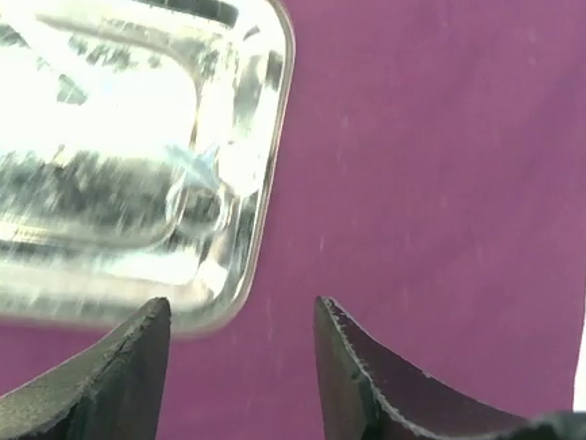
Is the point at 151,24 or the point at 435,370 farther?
the point at 435,370

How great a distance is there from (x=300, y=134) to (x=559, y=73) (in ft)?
0.48

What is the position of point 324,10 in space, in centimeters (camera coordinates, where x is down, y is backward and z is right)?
(-9.9, -24.7, 1.5)

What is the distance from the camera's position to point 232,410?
261 mm

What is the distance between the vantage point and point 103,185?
231 mm

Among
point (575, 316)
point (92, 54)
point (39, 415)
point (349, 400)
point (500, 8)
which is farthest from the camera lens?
point (575, 316)

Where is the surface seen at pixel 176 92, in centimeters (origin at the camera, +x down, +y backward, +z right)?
(-5.7, -23.4, -5.3)

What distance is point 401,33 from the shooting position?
258mm

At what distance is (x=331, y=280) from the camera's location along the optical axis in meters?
0.27

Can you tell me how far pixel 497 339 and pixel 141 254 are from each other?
199mm

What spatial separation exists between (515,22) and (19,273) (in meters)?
0.27

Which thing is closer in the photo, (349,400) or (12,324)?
(349,400)

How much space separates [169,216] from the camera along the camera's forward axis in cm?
24.0

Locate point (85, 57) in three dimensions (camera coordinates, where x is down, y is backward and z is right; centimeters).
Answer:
(-7.0, -22.2, -8.9)

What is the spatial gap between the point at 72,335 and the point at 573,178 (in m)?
0.27

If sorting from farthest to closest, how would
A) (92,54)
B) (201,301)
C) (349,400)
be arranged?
(201,301) > (92,54) > (349,400)

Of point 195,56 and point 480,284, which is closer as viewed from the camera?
point 195,56

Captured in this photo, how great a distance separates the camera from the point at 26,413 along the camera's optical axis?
72 millimetres

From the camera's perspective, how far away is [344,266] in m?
0.27

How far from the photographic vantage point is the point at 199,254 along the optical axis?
0.25m

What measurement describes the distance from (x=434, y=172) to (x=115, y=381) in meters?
0.21

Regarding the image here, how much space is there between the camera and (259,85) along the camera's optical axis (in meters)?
0.24

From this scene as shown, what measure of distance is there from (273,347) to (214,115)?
0.12 m
